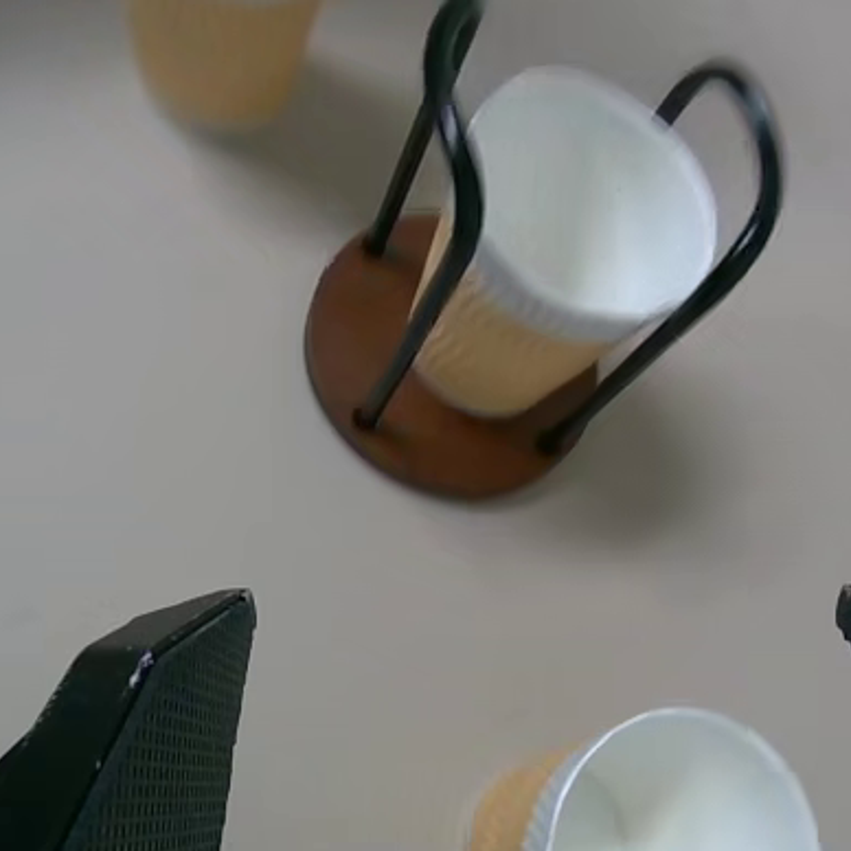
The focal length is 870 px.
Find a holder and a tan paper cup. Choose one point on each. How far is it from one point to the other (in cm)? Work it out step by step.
Holder: at (367, 330), depth ≈ 29.6 cm
Tan paper cup: at (220, 60), depth ≈ 27.2 cm
Offset in the image plane ≈ 9.2 cm
Depth offset = 29.6 - 27.2 = 2.4 cm
Total distance = √(offset in the image plane² + depth offset²) = √(9.2² + 2.4²) = 9.5 cm
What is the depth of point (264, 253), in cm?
29.7
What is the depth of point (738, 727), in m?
0.216
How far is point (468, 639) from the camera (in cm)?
28.4
